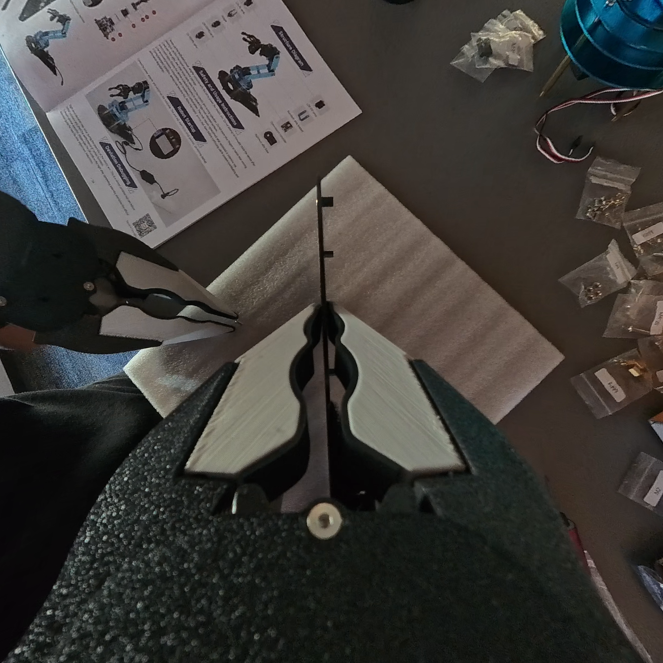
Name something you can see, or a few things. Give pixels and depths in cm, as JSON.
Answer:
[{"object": "open instruction booklet", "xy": [169, 101], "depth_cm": 31.8}, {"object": "white foam sheet", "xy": [412, 288], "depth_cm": 28.0}, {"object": "blue round assembly", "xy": [618, 34], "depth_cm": 22.2}, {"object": "thin black metal plate", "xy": [321, 244], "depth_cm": 15.5}, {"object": "grey table", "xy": [450, 139], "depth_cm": 29.8}]

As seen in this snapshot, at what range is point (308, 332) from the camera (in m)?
0.111

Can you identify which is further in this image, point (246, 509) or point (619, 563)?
point (619, 563)

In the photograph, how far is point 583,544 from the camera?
0.248 m

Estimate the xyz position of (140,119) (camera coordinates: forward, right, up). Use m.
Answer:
(0.318, -0.208, 0.229)

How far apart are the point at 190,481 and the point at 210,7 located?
1.577 ft

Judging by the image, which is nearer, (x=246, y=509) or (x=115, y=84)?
(x=246, y=509)

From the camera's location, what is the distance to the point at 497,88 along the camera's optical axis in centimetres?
30.1

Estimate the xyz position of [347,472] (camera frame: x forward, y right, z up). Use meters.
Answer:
(0.076, 0.004, -0.037)

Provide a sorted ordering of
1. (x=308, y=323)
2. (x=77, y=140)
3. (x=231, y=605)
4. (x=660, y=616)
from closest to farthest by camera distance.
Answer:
(x=231, y=605), (x=308, y=323), (x=660, y=616), (x=77, y=140)

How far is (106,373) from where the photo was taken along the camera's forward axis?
55.32 inches

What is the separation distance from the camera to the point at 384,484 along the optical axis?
0.068 m

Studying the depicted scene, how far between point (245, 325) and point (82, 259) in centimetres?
13.0

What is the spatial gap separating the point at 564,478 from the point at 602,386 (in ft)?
0.290

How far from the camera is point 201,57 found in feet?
1.053

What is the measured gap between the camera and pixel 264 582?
44 mm

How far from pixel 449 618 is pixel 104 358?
70.19 inches

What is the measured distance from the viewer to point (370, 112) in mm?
306
